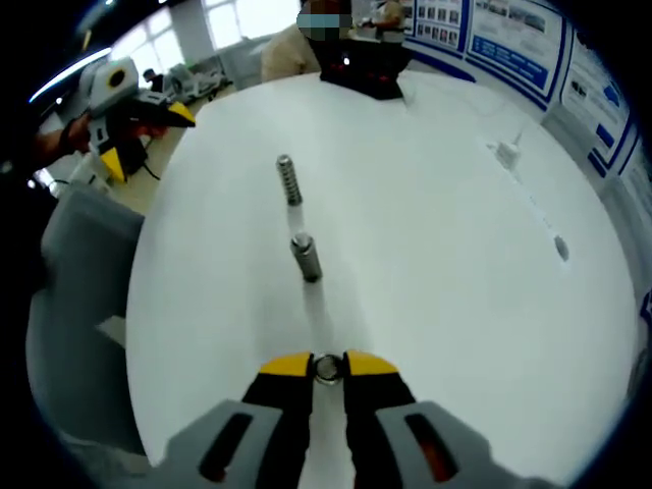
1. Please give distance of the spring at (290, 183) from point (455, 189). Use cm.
approx. 19.1 cm
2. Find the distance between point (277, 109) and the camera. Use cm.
approx. 34.8 cm
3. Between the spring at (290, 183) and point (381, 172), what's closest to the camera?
the spring at (290, 183)
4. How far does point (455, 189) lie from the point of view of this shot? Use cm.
approx. 21.9 cm
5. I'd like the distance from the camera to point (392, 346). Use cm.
approx. 14.8 cm
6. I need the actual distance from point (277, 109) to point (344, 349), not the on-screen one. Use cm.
approx. 42.5 cm
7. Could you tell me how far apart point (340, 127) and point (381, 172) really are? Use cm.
approx. 12.1 cm
